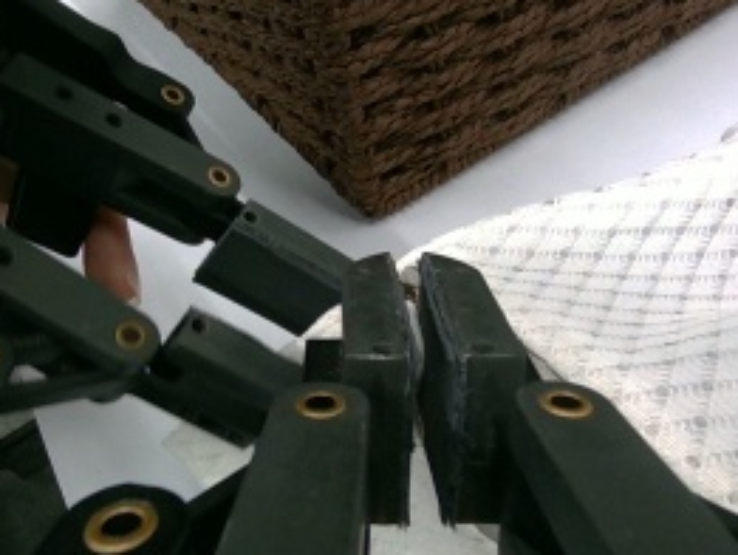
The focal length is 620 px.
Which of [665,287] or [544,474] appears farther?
[665,287]

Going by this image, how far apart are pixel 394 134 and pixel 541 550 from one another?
141 millimetres

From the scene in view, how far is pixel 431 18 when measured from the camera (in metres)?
0.166

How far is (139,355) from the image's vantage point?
10.3 centimetres

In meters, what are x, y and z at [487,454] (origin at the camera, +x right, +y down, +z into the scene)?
(0.014, 0.021, 0.074)

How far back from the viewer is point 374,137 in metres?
0.182

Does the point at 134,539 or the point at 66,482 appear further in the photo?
the point at 66,482

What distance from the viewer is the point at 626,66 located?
22.4 centimetres

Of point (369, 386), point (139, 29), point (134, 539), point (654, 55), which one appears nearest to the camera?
point (134, 539)

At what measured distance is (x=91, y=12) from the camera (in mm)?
339

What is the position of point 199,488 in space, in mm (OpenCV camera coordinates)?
(-46, 57, 165)

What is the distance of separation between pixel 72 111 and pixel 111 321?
0.042m

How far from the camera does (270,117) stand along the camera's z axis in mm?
244

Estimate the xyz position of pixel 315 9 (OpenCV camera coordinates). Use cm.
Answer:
(-1.4, -6.7, 15.2)

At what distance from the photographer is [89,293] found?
102 millimetres

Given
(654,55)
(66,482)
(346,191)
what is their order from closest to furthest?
1. (66,482)
2. (346,191)
3. (654,55)

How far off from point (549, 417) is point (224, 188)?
0.270 feet

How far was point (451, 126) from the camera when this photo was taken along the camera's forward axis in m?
0.195

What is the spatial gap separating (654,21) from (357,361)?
0.202 meters

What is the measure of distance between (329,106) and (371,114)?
14mm

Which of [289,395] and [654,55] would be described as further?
[654,55]

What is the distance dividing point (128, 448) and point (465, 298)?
13.0 centimetres

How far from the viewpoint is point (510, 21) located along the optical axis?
181mm
